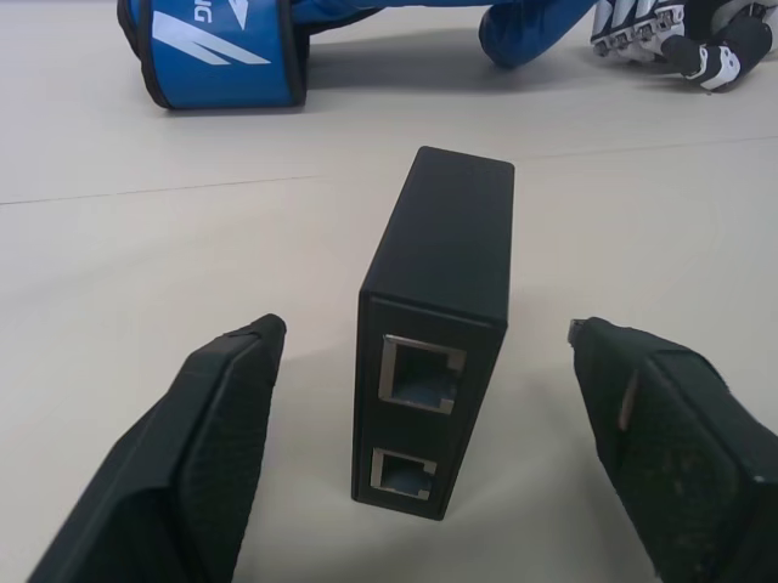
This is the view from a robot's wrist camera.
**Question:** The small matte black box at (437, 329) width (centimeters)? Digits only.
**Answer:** 2.1

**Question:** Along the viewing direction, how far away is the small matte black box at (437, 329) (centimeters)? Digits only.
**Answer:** 6.8

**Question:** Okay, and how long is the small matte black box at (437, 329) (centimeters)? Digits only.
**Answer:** 7.8

